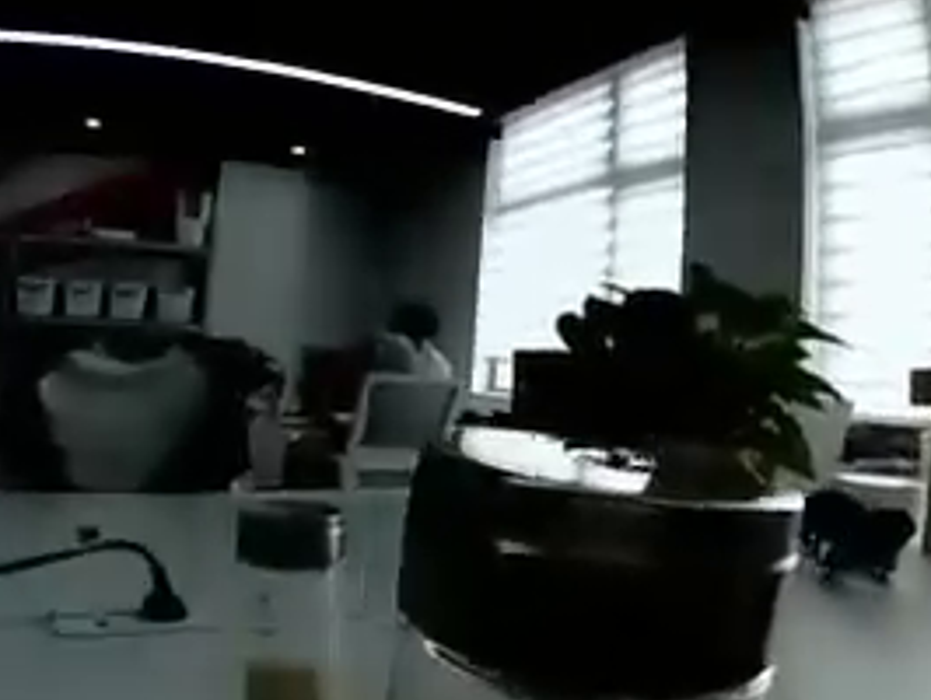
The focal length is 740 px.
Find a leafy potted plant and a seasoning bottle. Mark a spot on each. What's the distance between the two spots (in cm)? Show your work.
Leafy potted plant: at (694, 379), depth ≈ 90.5 cm
Seasoning bottle: at (288, 537), depth ≈ 33.0 cm
Difference in the image plane ≈ 35.9 cm
Depth difference = 90.5 - 33.0 = 57.5 cm
Straight-line distance = √(difference in the image plane² + depth difference²) = √(35.9² + 57.5²) = 67.8 cm
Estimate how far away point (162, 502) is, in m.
0.96
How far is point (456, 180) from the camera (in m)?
4.71
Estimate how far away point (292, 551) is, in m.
0.33
